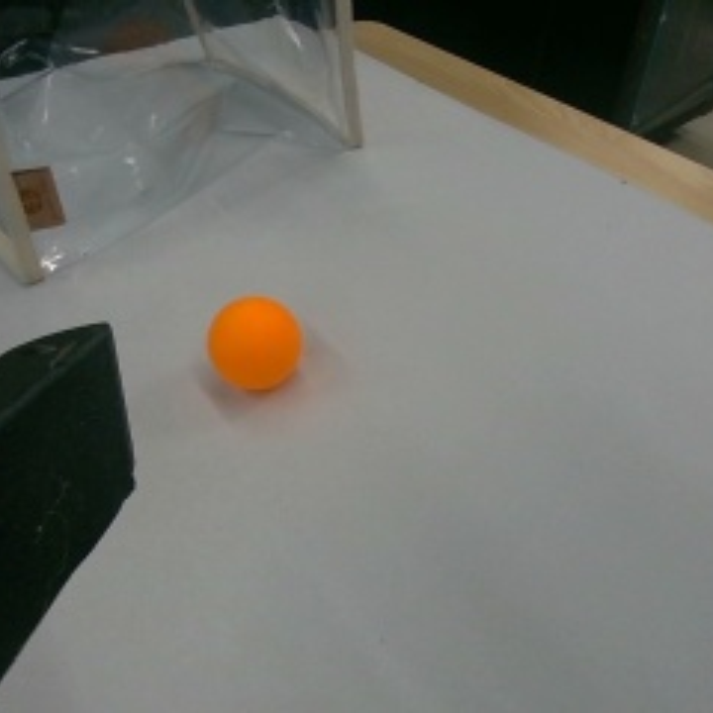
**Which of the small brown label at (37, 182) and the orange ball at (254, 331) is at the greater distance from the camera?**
small brown label

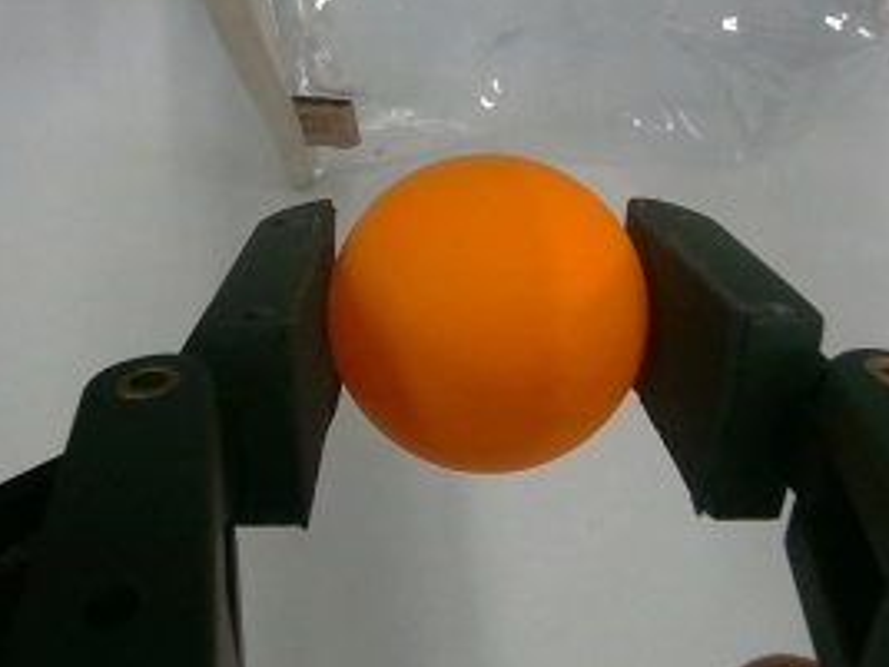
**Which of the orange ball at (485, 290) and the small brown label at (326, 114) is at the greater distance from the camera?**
small brown label

